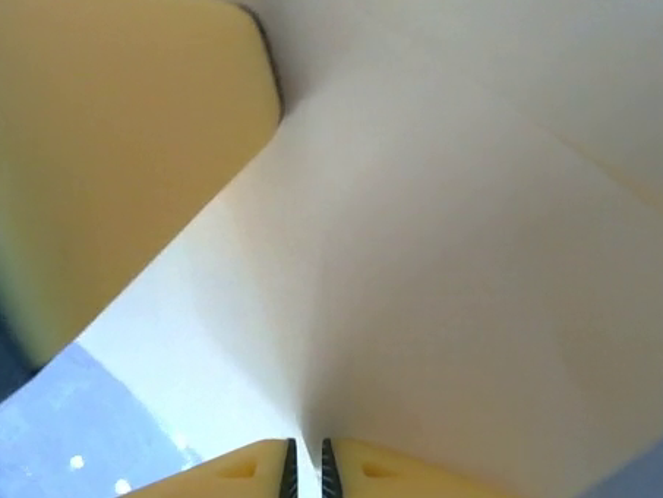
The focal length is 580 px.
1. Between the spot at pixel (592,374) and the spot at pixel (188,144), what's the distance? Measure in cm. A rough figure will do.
Just about 5 cm.
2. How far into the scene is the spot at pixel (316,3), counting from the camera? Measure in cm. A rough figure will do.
About 6 cm from the camera.
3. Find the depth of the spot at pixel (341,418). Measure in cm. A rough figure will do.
It's roughly 9 cm from the lens.
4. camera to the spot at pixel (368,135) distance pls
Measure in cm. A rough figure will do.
Approximately 7 cm.
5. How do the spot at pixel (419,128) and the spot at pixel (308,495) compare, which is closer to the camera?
Closer: the spot at pixel (419,128)
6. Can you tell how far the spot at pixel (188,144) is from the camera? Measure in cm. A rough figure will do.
Its depth is about 6 cm.
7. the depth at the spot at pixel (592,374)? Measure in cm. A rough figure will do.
Estimated at 7 cm.
